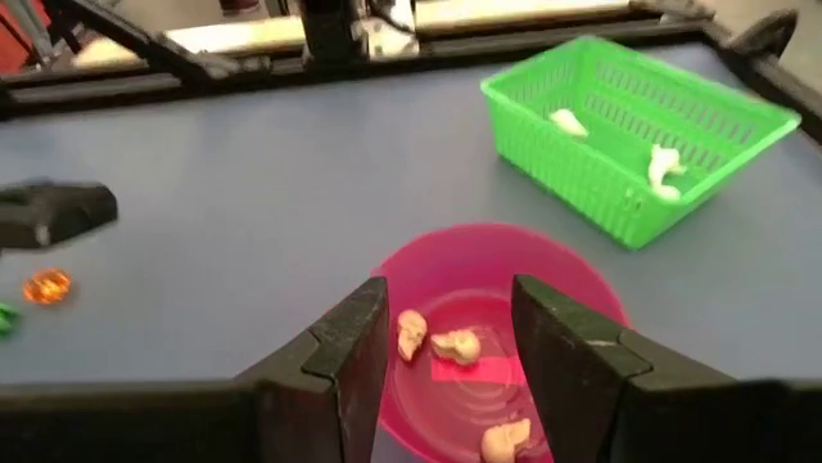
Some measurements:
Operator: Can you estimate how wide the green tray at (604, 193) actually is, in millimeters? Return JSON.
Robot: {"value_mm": 149}
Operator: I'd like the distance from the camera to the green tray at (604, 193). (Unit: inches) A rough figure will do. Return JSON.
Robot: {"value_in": 9}
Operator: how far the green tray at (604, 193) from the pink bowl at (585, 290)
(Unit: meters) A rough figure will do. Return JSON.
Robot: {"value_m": 0.07}
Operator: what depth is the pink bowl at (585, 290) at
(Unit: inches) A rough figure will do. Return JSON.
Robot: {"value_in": 8}
